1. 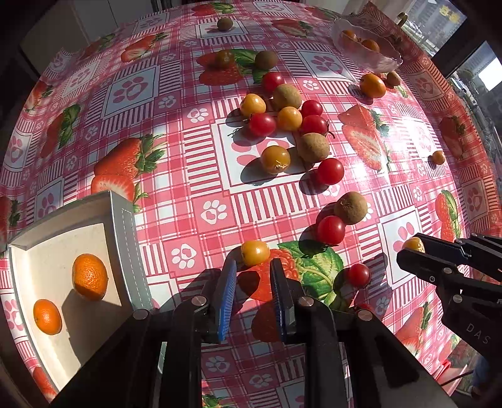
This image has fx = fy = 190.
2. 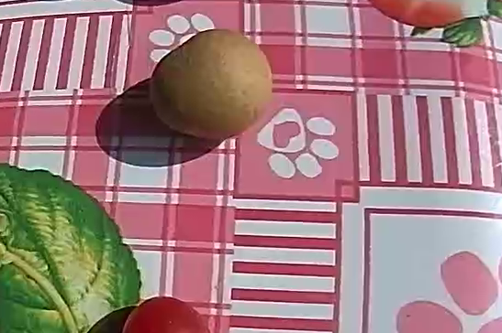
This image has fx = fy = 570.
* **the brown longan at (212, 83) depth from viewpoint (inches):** 5
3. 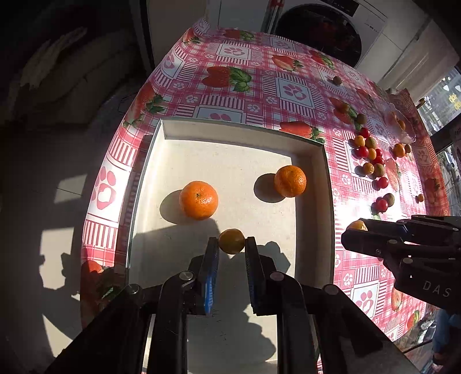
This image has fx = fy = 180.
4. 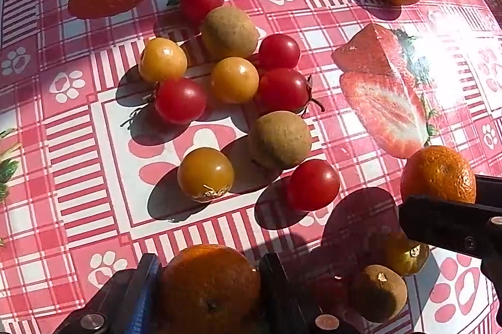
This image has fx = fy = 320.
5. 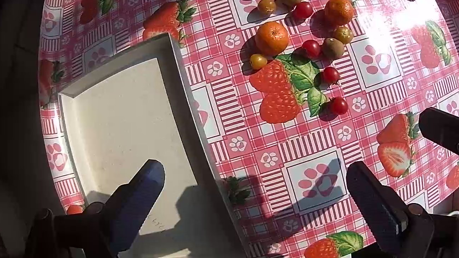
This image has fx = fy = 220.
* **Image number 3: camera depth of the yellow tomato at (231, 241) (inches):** 5
